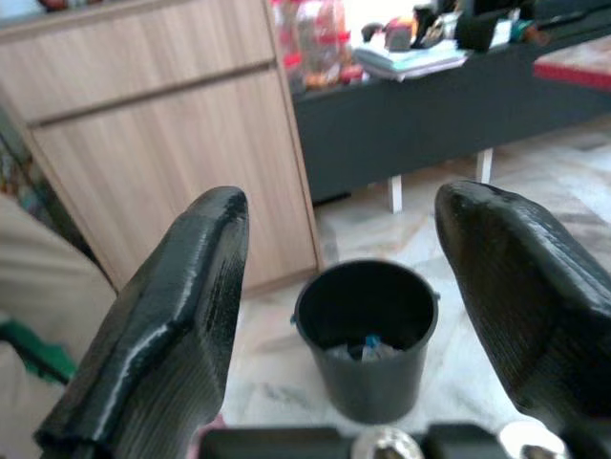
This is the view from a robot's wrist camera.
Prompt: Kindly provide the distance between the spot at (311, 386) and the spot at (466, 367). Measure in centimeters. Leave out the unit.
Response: 38.3

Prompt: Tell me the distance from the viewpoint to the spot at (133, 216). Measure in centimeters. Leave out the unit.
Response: 95.4

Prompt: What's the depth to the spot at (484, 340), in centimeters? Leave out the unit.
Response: 8.0

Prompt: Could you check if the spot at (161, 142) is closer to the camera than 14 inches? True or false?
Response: False.

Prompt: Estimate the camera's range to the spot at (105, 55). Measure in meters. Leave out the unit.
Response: 0.773

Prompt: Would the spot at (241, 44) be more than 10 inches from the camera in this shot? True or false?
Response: True.

